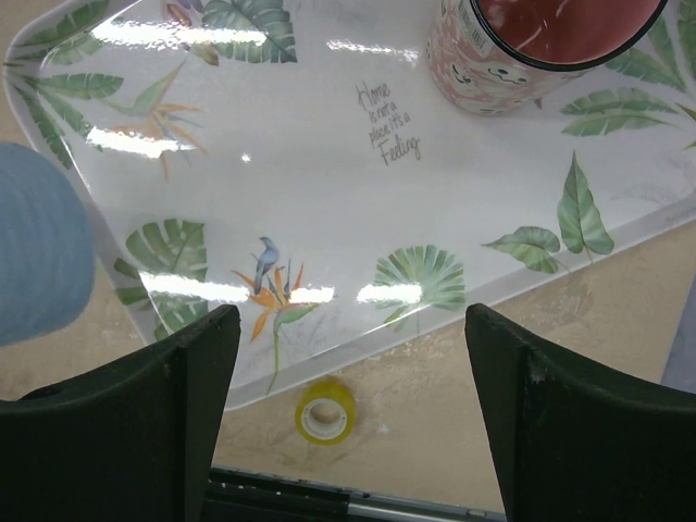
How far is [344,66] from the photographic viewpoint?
29.1 cm

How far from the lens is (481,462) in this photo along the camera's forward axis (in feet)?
1.167

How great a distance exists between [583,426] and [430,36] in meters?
0.258

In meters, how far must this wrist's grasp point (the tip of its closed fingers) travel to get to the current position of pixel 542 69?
0.130

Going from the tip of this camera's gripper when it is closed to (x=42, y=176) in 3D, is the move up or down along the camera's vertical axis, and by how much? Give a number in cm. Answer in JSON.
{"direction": "up", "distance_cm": 5.8}

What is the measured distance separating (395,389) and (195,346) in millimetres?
260

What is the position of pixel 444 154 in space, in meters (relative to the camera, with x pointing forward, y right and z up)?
(0.300, 0.062, 0.078)

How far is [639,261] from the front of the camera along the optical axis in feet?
1.038

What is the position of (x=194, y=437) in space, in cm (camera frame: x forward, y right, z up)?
(10.8, -4.1, -4.4)

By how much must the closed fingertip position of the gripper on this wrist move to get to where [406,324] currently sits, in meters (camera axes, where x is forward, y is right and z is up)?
(0.174, 0.040, -0.028)

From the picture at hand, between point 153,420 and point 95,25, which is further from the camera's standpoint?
point 95,25

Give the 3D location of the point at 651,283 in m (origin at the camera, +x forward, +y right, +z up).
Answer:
(0.320, 0.225, -0.013)

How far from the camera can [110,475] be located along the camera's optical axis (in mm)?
72

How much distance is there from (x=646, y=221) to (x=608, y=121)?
0.251ft

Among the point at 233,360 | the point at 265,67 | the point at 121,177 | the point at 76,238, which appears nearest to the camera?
the point at 233,360

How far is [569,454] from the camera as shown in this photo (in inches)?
3.09

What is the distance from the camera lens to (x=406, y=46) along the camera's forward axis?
28.7 centimetres

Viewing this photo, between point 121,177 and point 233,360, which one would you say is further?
point 121,177

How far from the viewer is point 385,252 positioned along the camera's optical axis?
1.036ft

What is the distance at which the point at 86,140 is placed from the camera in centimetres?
31.0

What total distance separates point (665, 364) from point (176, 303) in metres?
0.387

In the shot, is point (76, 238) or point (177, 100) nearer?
point (76, 238)

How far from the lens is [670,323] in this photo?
325 mm

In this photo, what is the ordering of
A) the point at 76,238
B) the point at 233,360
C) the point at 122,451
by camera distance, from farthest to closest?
the point at 76,238
the point at 233,360
the point at 122,451

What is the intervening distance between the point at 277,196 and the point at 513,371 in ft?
0.784

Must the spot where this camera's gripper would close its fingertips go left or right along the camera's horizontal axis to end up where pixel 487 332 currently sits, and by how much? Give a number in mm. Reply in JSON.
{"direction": "right", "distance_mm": 40}

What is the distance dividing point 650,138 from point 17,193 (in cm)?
37.5
